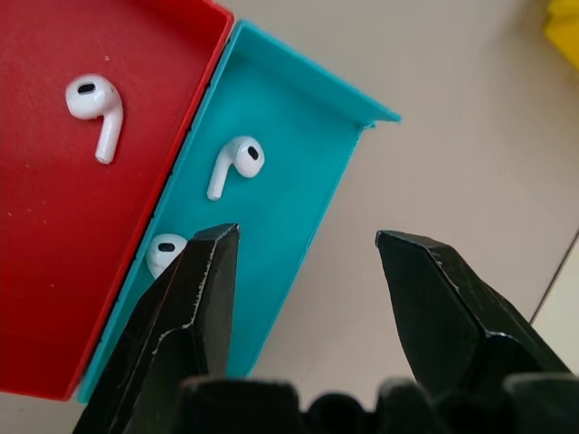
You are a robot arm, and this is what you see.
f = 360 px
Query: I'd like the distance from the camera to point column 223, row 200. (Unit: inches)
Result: Around 6.3 in
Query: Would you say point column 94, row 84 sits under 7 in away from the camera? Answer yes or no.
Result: Yes
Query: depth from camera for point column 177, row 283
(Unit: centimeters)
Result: Around 6.8 cm
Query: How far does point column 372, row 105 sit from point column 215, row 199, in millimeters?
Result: Around 76 mm
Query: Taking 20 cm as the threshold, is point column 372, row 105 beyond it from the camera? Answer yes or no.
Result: No
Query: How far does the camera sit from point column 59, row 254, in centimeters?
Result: Around 14.3 cm
